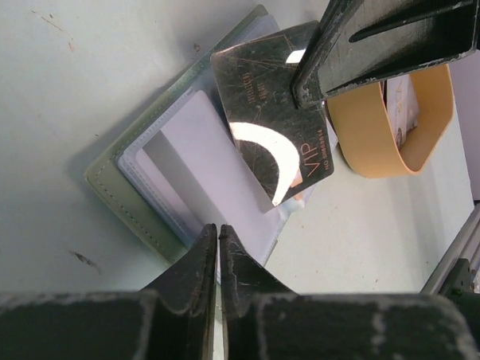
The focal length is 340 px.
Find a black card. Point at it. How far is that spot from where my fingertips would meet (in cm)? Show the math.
Where the fingertips would meet: pixel (217, 233), depth: about 14.9 cm
Black card: pixel (279, 131), depth: about 17.7 cm
Ahead = object depth - fingertip depth = 17.7 - 14.9 = 2.8 cm
Right of the fingertips: about 3.2 cm
Down from the fingertips: about -4.9 cm
Total distance = sqrt(ahead^2 + right^2 + down^2) = sqrt(2.8^2 + 3.2^2 + (-4.9)^2) = 6.5 cm
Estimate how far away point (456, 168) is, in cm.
49.8
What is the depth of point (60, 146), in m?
0.125
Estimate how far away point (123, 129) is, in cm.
14.3
